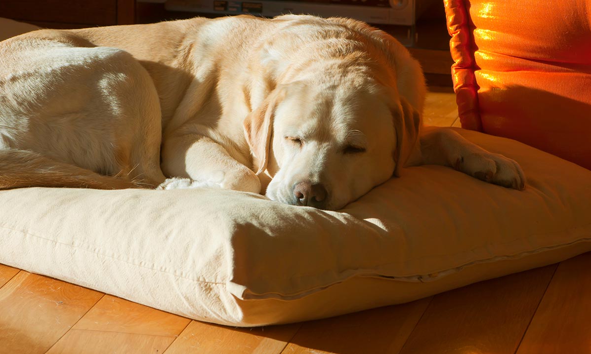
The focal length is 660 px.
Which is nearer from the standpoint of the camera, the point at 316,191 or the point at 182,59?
the point at 316,191

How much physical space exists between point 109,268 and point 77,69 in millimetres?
1024

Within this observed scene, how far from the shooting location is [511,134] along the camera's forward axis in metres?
2.94

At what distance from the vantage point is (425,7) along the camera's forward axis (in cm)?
498

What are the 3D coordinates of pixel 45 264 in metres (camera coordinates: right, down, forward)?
(-0.77, 0.27, 2.04)

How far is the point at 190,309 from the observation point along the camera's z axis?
1.82 metres

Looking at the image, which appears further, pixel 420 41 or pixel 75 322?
pixel 420 41

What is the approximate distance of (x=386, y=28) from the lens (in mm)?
5101

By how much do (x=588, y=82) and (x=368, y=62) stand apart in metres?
0.96

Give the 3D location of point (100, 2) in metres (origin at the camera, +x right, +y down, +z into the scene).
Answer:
(-1.50, -1.34, 5.10)

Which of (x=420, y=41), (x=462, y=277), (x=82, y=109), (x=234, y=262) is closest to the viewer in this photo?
(x=234, y=262)

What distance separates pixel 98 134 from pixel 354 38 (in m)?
1.07

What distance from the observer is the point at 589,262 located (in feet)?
7.50

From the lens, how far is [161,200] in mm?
2033

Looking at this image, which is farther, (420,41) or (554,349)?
(420,41)

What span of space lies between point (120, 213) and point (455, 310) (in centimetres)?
104

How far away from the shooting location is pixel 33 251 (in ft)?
6.73

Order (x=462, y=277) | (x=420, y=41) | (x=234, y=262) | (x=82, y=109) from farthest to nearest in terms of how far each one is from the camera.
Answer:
(x=420, y=41) → (x=82, y=109) → (x=462, y=277) → (x=234, y=262)

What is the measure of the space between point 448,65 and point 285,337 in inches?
132

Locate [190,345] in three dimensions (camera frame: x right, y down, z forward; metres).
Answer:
(-0.28, 0.45, 1.76)

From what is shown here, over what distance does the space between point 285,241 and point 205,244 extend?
214 millimetres

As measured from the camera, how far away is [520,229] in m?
2.14

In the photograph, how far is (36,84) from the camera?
8.38 ft
